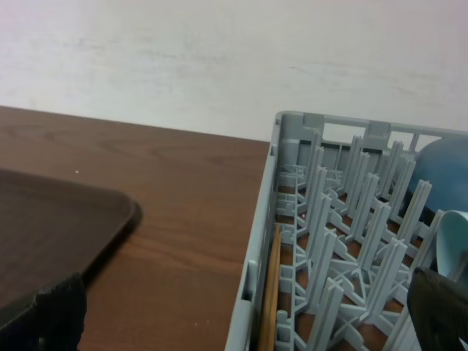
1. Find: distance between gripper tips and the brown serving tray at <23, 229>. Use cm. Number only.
35.8
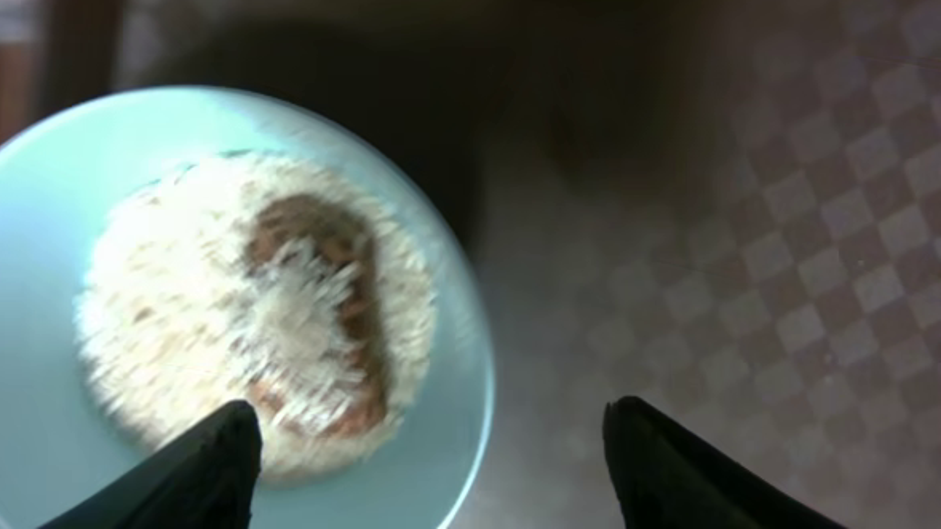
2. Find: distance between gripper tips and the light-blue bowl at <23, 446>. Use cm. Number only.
10.2
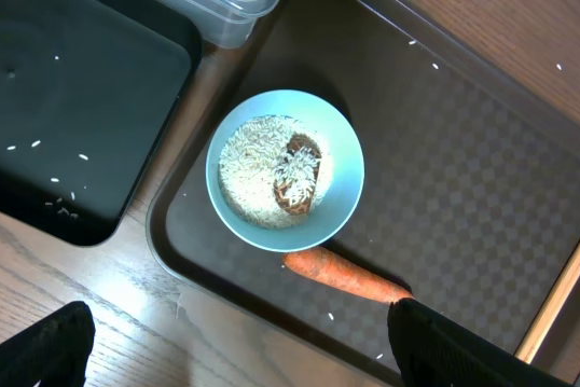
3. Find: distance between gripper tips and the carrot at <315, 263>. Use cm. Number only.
20.0
